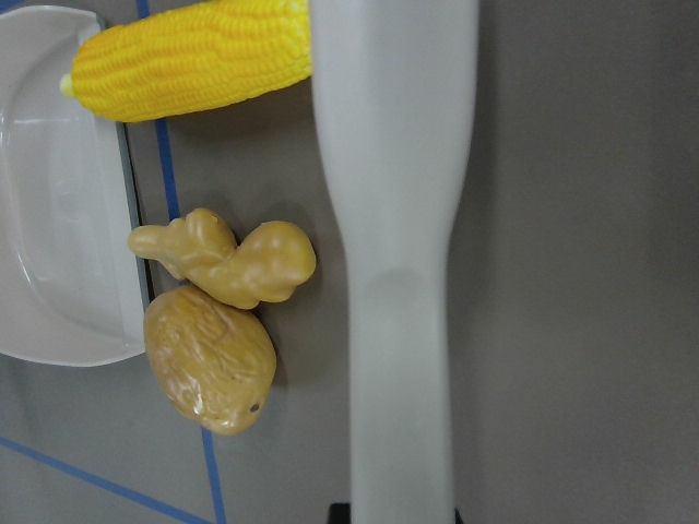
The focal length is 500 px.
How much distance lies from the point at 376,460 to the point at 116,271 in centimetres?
29.8

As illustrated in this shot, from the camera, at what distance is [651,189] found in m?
0.19

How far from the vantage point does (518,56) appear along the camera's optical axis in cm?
20.3

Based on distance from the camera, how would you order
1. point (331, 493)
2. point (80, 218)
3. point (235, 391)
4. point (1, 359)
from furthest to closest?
point (1, 359), point (80, 218), point (331, 493), point (235, 391)

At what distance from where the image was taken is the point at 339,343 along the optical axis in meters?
0.28

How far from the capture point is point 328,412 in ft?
0.96

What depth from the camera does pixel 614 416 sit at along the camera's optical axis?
8.39 inches

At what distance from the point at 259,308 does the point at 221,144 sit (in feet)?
0.32

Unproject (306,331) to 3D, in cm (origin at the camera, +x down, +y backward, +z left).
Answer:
(4.1, -28.9, 2.5)

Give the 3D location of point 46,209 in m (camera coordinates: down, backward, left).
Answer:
(-0.040, -0.393, 0.237)

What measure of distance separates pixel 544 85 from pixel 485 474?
0.18 metres

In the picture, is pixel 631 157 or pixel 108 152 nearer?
pixel 631 157

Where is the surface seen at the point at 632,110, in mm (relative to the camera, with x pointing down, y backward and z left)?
(-56, -187, -105)

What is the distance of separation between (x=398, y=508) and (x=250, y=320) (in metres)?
0.19

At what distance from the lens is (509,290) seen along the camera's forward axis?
22.4 cm

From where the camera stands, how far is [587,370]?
215 mm

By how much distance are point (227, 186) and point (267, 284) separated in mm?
71

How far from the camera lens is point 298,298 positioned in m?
0.29

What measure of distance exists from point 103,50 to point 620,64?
0.791ft

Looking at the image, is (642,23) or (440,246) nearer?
(440,246)

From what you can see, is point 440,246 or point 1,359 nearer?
point 440,246

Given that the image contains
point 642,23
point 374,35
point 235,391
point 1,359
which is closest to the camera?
point 374,35

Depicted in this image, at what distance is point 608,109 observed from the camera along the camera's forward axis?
19.1cm
